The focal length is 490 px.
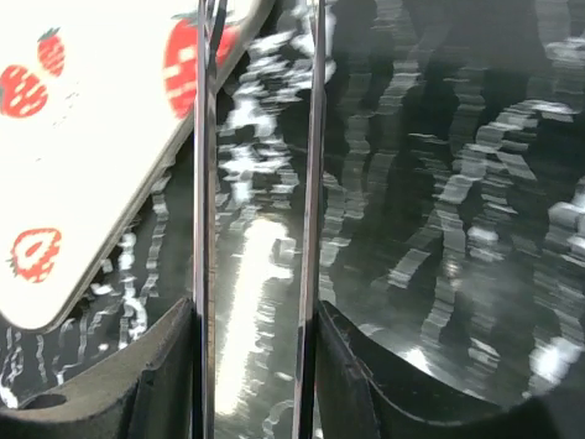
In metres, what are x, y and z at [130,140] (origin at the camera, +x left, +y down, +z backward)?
(0.122, -0.060, -0.362)

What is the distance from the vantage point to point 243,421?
1.146 feet

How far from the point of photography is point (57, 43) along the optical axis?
1.240ft

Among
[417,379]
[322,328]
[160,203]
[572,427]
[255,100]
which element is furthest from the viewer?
[160,203]

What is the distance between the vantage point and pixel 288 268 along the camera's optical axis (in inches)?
13.24

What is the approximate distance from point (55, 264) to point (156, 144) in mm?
136

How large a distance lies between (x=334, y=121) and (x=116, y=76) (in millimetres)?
171

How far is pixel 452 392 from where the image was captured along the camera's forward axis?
0.259 ft

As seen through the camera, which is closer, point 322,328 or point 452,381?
point 322,328

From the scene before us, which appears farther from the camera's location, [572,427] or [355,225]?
[355,225]

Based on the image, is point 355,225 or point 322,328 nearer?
point 322,328

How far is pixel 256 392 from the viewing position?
0.346m

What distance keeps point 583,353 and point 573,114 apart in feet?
0.454

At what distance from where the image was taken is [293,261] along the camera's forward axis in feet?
1.100

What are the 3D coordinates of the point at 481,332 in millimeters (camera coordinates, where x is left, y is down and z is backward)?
(-117, 70, -304)

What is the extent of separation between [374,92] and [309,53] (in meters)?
0.050

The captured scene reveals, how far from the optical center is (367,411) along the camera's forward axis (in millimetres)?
75

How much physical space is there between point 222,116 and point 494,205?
189 mm

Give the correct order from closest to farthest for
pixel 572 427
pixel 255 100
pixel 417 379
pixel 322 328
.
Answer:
pixel 572 427
pixel 417 379
pixel 322 328
pixel 255 100

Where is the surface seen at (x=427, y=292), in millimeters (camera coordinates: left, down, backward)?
(-85, 47, -312)

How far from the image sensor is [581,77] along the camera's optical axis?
0.938 feet

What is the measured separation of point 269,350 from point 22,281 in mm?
224

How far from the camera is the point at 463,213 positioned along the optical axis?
0.305m
